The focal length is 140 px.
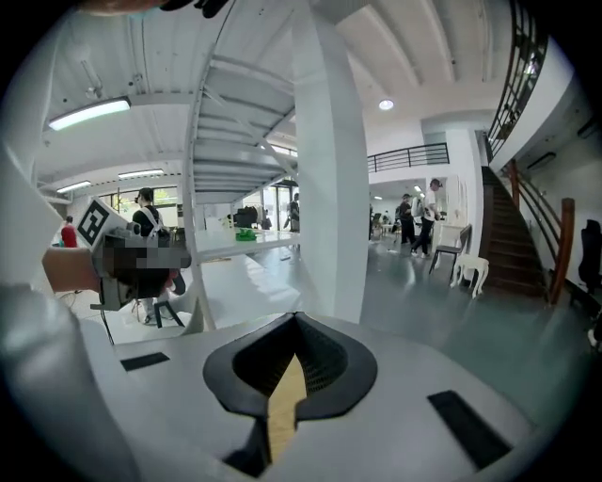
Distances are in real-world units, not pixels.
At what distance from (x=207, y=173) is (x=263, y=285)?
2.874 feet

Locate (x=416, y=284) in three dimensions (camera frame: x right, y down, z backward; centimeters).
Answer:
(162.2, 60.3, -162.4)

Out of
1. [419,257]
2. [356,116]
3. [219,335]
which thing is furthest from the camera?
[419,257]

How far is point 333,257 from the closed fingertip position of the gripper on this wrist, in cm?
43.6

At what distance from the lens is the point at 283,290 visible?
100.1 cm

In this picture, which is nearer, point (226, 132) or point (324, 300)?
point (324, 300)

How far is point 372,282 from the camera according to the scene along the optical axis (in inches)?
72.75

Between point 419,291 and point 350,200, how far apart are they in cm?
183.4

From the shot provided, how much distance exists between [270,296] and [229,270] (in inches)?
25.44

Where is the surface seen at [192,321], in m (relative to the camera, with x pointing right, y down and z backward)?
(-0.570, 0.422, -0.588)

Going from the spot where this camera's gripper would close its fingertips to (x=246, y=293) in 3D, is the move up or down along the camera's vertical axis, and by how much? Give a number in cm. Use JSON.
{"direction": "down", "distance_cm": 31.5}

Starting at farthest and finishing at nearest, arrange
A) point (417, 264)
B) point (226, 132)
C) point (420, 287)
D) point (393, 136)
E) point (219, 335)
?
point (393, 136) → point (417, 264) → point (420, 287) → point (226, 132) → point (219, 335)

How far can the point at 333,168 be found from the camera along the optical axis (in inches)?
18.13

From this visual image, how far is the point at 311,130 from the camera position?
506 millimetres

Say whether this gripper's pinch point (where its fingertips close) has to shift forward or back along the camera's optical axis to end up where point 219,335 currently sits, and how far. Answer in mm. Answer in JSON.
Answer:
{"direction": "back", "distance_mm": 41}

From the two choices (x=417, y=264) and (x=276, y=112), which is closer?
(x=276, y=112)

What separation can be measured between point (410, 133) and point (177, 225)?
27.569 ft

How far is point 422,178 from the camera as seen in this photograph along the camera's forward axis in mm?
3752

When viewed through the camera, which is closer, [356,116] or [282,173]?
[356,116]

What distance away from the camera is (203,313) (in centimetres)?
46.1

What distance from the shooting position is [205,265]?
1.420 m

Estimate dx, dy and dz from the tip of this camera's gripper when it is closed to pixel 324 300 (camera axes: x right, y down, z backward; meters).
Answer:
(0.111, 0.206, -0.486)

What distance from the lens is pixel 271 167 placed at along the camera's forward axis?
0.812m

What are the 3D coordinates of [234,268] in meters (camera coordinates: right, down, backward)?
(-0.676, 0.280, -1.382)

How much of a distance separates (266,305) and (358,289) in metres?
0.547

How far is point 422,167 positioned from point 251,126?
581.1cm

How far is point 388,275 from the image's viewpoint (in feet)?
6.599
